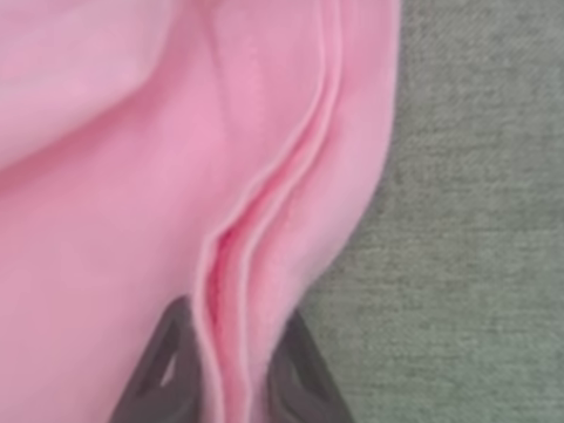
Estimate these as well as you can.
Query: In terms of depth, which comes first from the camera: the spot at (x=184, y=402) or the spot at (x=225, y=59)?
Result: spot at (x=184, y=402)
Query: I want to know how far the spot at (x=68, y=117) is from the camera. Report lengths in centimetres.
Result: 10.7
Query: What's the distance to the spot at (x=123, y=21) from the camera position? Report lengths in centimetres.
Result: 11.1
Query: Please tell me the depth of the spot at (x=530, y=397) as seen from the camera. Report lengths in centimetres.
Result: 9.4
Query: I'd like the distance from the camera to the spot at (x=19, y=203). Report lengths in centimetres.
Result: 11.0
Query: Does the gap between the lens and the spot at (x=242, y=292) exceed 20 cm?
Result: no
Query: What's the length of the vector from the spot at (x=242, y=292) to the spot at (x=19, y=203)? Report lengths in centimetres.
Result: 5.0
